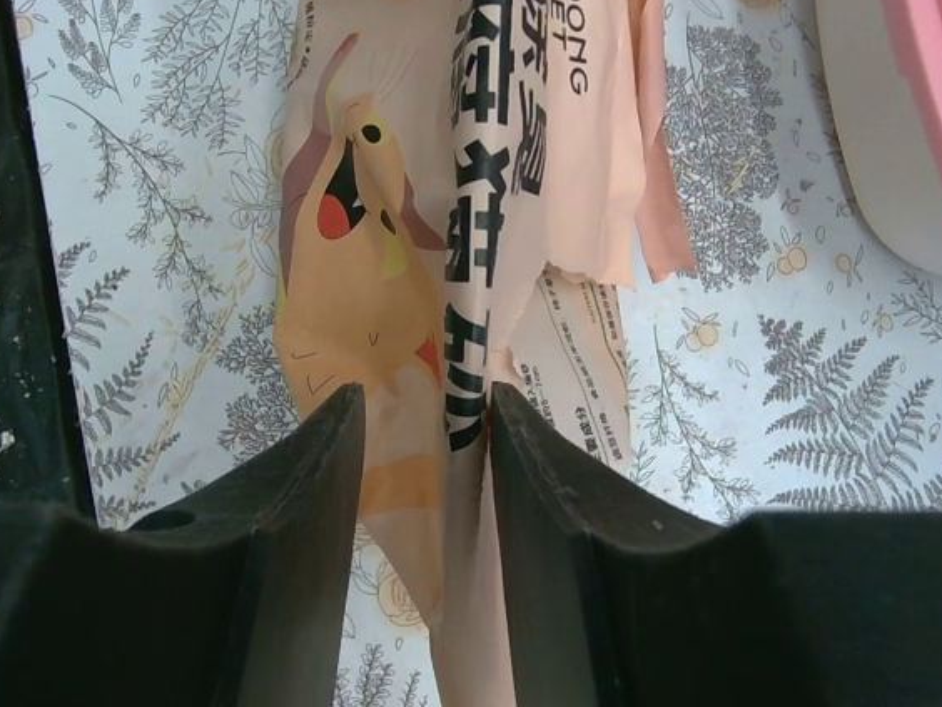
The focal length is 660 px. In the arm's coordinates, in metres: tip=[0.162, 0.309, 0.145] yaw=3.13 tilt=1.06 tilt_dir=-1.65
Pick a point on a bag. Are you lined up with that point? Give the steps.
Bag: pixel (400, 239)
Where the gripper would land if lowered vertically: (427, 397)
Error right in the picture ≈ -0.006 m
Error up in the picture ≈ 0.044 m
Picture right, in the arm's axes = (cos(yaw), sin(yaw)) = (cos(3.13), sin(3.13)) = (-1.000, 0.012)
Picture up, in the arm's axes = (-sin(yaw), cos(yaw)) = (-0.012, -1.000)
Move = error right × picture right + error up × picture up = -0.006 × (-1.000, 0.012) + 0.044 × (-0.012, -1.000) = (0.005, -0.044) m
New position = tip + move = (0.162, 0.309) + (0.005, -0.044) = (0.167, 0.265) m
Distance to move = √(0.005² + (-0.044)²) = 0.044 m
Lined up (within 0.02 m)? 0.044 ≥ 0.02, so no
